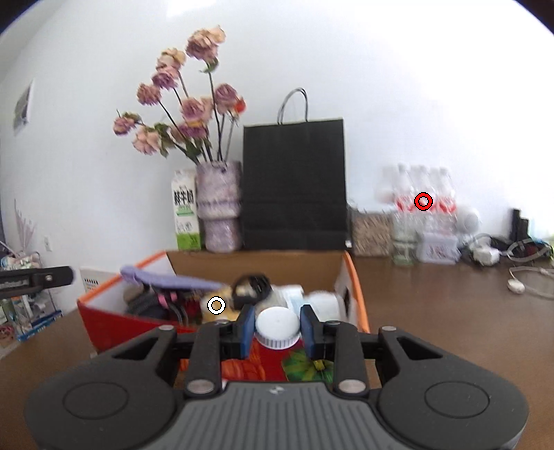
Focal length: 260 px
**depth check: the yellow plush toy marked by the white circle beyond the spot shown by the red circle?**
No

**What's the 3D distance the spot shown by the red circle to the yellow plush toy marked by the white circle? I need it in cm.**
56.1 cm

